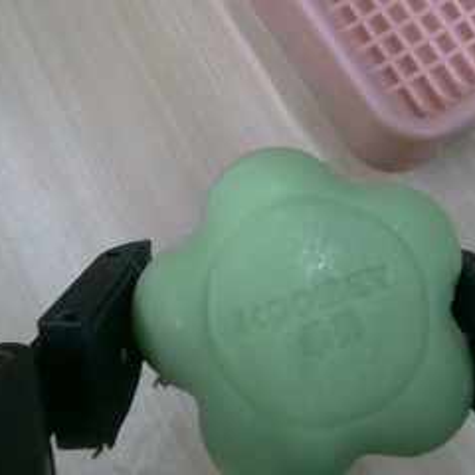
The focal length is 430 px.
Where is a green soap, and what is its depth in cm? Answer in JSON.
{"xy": [295, 325], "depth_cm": 6.7}
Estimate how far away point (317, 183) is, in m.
0.073
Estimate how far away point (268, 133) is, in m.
0.175
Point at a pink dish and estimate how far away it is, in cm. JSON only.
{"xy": [412, 66], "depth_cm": 17.1}
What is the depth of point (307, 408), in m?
0.066
